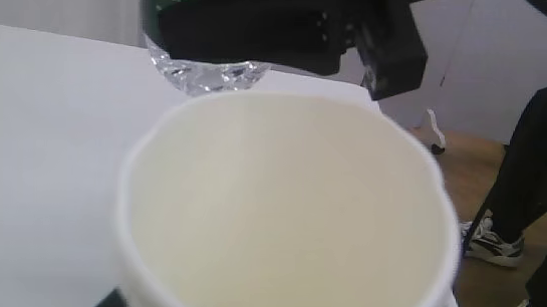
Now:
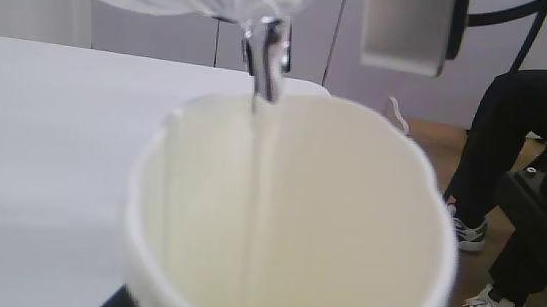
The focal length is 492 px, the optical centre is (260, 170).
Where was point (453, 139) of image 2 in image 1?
[492, 154]
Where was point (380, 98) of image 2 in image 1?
[417, 110]
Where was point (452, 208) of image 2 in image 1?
[489, 221]
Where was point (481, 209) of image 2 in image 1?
[518, 223]
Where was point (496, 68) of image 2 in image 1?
[538, 83]
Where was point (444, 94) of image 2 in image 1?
[483, 108]
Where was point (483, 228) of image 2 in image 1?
[520, 243]
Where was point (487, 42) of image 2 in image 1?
[529, 56]
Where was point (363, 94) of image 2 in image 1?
[400, 105]
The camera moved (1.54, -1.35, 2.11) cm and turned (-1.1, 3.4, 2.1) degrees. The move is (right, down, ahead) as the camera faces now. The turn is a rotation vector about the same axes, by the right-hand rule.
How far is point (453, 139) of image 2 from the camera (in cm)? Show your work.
In image 1: (492, 154)
Lens distortion: small
With the camera's turn undone = (492, 154) rotated by (1.1, -3.4, -2.1) degrees = (457, 137)
Shift in x = 457 − 453 = 4 px, too small to triangulate
Estimated depth ≈ 210.4 cm
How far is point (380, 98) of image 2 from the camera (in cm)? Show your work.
In image 1: (417, 110)
Lens distortion: small
With the camera's turn undone = (417, 110) rotated by (1.1, -3.4, -2.1) degrees = (383, 96)
Shift in x = 383 − 380 = 3 px, too small to triangulate
Estimated depth ≈ 207.9 cm
